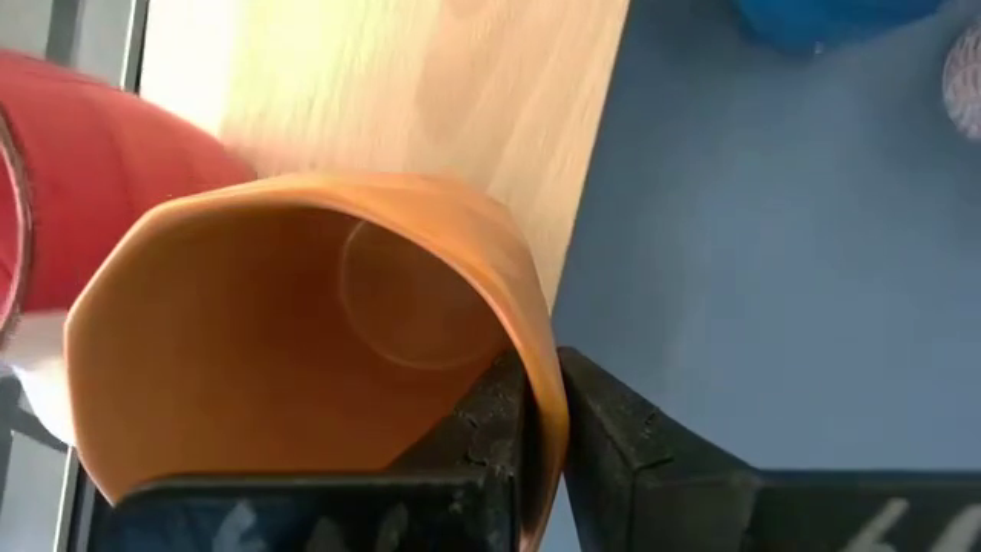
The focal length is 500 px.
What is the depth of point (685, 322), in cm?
22.0
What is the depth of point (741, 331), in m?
0.216
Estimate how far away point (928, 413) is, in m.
0.207
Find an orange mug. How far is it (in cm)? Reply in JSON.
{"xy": [301, 307], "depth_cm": 14.4}
